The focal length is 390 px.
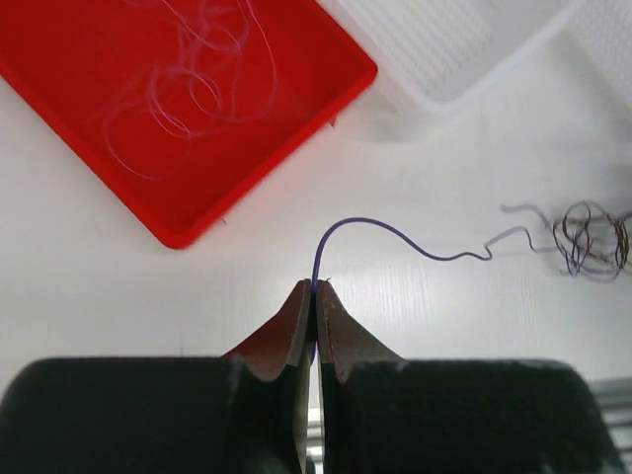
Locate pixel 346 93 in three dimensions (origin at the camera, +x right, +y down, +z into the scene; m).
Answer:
(0.046, -0.159, 0.397)

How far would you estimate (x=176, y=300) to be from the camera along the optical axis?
43.5cm

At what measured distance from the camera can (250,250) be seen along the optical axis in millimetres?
448

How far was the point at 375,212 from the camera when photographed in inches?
18.34

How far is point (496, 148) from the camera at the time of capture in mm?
489

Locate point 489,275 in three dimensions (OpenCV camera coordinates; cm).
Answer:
(23.2, 3.5, 46.8)

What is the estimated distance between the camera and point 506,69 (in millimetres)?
389

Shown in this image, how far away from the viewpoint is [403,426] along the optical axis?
1.12 inches

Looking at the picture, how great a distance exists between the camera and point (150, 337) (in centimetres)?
42.8

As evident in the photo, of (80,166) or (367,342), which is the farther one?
(80,166)

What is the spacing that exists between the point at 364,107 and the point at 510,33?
0.219 metres

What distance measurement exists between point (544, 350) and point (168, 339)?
451 millimetres

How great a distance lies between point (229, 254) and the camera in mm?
446

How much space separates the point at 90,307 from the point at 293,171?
0.902 feet

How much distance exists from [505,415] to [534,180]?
552 millimetres

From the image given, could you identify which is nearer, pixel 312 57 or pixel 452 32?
pixel 312 57

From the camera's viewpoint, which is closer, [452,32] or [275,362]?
[275,362]

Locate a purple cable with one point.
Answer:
(395, 232)
